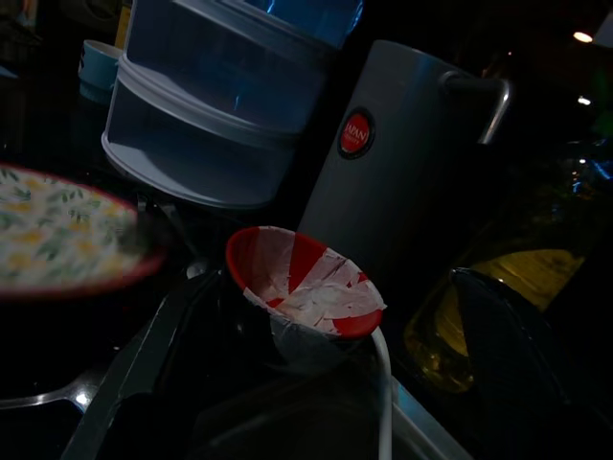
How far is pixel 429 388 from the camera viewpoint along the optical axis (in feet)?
1.128

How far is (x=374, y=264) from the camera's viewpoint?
1.222 ft

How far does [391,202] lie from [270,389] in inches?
7.31

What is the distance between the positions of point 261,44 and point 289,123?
122 mm

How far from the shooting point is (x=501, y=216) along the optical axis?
33.0cm

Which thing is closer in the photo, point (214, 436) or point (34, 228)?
point (214, 436)

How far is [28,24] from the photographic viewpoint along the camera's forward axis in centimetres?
65.1

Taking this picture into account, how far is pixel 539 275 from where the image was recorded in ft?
1.016

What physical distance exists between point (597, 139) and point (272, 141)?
28.9cm

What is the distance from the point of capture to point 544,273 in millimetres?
307

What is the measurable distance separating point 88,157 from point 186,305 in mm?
423

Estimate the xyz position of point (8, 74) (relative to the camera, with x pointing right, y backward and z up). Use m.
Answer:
(-0.416, -0.536, 0.204)

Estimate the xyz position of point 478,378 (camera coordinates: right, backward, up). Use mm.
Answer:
(41, -92, -38)

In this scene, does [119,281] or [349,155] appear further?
[349,155]

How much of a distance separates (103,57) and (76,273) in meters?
0.442

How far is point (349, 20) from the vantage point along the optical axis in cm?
48.2

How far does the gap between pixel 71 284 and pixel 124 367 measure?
22.8cm

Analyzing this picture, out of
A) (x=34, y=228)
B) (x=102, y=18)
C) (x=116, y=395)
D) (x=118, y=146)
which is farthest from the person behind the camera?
(x=102, y=18)

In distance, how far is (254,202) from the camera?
1.520 feet

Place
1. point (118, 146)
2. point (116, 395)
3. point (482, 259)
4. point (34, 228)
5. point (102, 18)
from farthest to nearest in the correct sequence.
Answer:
point (102, 18), point (118, 146), point (482, 259), point (34, 228), point (116, 395)

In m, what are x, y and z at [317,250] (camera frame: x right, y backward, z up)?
(0.009, -0.328, -0.024)

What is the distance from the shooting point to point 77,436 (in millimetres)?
60

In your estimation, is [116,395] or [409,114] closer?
[116,395]
